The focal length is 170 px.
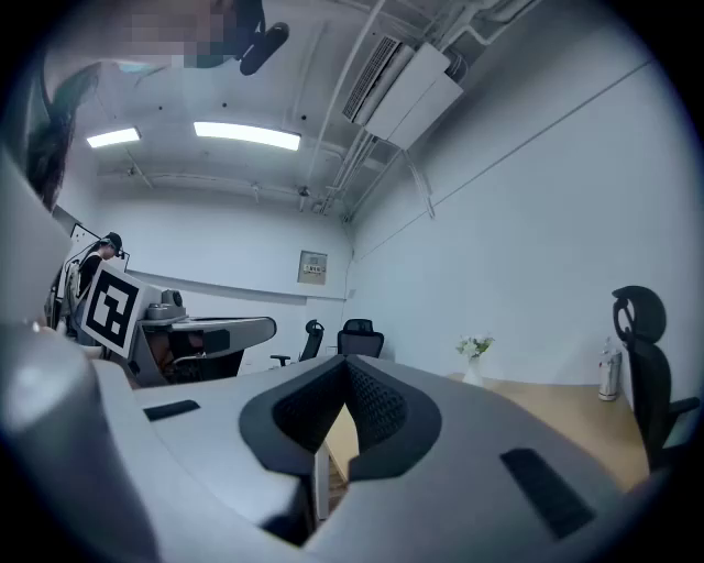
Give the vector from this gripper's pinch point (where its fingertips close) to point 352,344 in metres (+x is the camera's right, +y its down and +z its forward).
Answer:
(0.027, 0.664, 1.600)

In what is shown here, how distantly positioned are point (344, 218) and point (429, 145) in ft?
6.389

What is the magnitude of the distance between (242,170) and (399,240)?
264.9cm

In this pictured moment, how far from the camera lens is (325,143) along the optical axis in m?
1.749

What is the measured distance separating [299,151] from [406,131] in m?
1.432

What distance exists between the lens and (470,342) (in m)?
0.620

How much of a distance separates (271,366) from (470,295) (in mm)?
2732

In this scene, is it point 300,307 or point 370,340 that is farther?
point 300,307

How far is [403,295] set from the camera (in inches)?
65.65

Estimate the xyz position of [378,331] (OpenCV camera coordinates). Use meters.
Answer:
(0.350, 0.664, 1.984)

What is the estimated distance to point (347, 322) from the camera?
70.27 inches

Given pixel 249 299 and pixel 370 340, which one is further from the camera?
pixel 249 299

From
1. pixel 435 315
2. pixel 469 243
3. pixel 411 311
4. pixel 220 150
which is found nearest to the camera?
pixel 469 243

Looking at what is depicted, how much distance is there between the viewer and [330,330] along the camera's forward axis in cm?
266.4

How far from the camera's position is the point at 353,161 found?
1.903 metres

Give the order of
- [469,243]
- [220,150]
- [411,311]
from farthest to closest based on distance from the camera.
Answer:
[220,150] → [411,311] → [469,243]

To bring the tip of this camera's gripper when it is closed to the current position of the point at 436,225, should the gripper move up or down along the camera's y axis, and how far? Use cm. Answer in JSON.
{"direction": "up", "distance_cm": 51.6}

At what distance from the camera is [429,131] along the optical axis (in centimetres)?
137.9

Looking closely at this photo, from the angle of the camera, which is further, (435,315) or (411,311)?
(411,311)

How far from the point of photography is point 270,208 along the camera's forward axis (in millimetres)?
2632

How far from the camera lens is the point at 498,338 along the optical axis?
2.529ft

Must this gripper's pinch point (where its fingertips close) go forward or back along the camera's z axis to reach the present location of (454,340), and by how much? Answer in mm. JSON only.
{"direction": "forward", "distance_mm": 954}

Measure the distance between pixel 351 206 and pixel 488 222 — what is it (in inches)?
93.49

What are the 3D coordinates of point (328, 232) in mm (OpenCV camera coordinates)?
(-409, -836, 2958)

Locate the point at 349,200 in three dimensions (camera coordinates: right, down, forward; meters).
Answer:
(-0.026, -1.368, 2.765)

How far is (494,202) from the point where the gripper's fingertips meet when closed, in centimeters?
133.6

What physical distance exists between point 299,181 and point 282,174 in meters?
0.309
